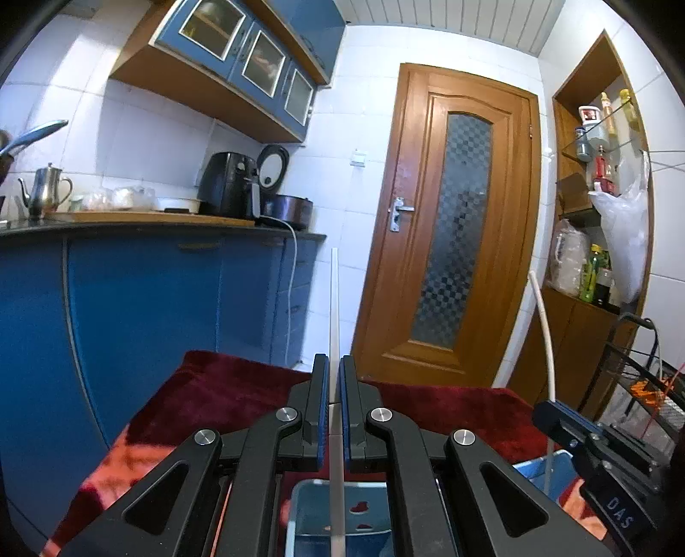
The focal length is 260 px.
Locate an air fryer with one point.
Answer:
(227, 184)

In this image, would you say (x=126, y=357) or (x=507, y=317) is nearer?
(x=126, y=357)

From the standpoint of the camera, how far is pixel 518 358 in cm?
108.5

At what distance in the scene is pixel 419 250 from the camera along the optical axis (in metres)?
1.28

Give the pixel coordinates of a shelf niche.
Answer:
(600, 193)

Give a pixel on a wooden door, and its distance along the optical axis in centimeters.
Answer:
(454, 223), 121.3 centimeters

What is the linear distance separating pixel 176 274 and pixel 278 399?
437mm

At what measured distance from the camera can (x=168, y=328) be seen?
1.847ft

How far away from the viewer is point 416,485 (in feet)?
0.17

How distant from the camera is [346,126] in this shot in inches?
50.48

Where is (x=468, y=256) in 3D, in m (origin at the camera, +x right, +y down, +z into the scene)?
(0.670, -0.188, 1.222)

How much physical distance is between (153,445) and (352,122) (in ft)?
5.19

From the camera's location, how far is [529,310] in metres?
1.13

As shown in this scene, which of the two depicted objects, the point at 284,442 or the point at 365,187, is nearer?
the point at 284,442

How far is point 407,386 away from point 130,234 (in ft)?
1.95

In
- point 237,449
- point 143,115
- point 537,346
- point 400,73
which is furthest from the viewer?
point 400,73

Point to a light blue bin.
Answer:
[300,506]

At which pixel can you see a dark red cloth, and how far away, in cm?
(223, 386), 31.0 cm

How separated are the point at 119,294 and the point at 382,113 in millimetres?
1466

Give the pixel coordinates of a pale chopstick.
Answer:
(334,309)

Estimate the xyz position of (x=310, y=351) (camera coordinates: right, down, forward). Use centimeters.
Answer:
(-16.0, 35.1, 156.9)

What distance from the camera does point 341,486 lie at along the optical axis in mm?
94

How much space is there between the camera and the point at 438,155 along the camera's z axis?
1.16 metres
